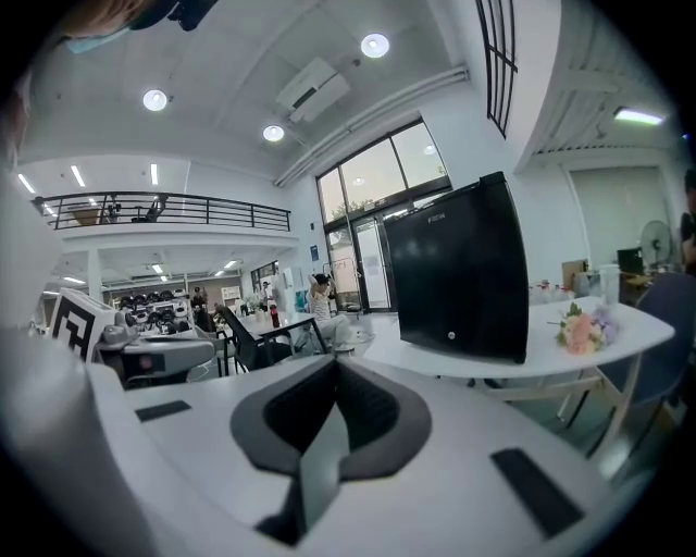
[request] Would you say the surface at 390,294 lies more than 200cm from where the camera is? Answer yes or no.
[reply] yes
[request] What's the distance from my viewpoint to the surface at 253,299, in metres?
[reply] roughly 1.567m
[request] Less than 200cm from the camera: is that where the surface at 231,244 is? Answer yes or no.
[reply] no
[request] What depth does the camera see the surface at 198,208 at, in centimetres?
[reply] roughly 316.3cm
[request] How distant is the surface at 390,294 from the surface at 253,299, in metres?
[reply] roughly 3.115m
